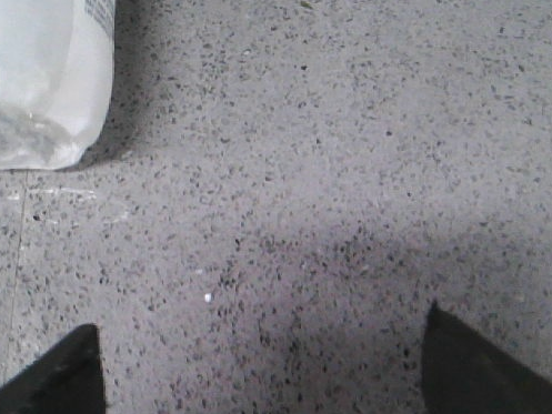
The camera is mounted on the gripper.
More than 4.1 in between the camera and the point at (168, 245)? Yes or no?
Yes.
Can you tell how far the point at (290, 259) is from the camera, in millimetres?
218
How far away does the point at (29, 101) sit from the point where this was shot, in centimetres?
17.4
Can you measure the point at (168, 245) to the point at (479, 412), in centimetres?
15.0
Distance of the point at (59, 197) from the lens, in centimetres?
22.4
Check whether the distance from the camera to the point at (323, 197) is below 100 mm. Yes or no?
No.
